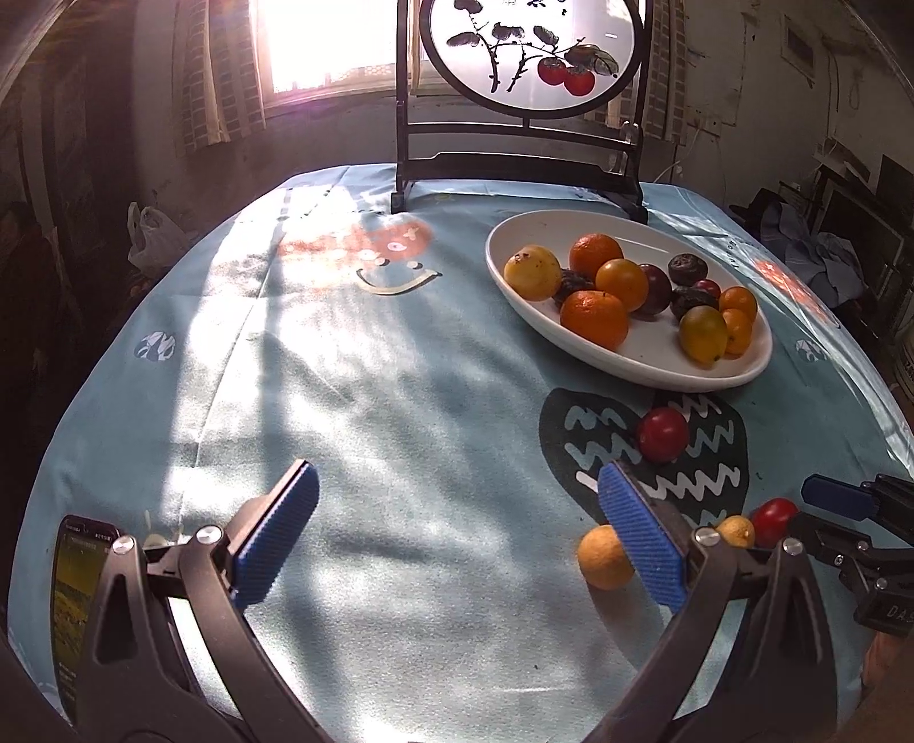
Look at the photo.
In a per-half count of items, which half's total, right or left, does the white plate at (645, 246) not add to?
left

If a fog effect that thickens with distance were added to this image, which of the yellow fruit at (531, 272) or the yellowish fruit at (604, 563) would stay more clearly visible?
the yellowish fruit

